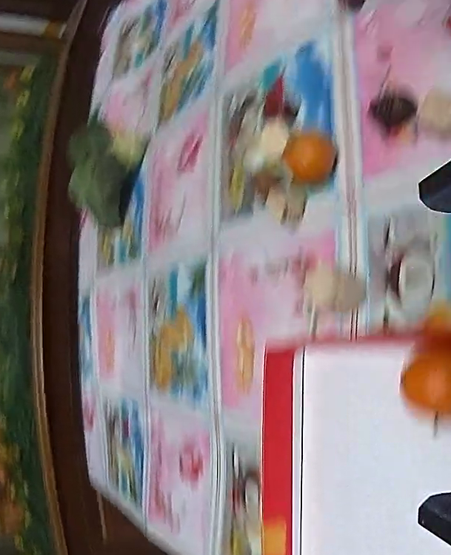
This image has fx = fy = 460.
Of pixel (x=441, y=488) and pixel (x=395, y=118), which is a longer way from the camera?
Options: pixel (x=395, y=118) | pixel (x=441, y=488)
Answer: pixel (x=395, y=118)
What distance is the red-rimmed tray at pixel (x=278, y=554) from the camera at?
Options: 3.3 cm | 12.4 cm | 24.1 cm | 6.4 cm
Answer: 24.1 cm
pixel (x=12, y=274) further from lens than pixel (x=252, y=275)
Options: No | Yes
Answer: Yes
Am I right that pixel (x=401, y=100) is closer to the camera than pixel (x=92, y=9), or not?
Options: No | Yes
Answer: Yes
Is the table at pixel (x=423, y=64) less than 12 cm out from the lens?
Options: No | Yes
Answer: No
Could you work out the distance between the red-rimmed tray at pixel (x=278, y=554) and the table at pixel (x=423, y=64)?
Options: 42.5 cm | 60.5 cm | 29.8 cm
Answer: 29.8 cm
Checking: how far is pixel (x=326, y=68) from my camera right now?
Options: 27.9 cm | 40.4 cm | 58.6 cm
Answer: 27.9 cm
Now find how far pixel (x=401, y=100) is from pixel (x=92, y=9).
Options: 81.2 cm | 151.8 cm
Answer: 151.8 cm
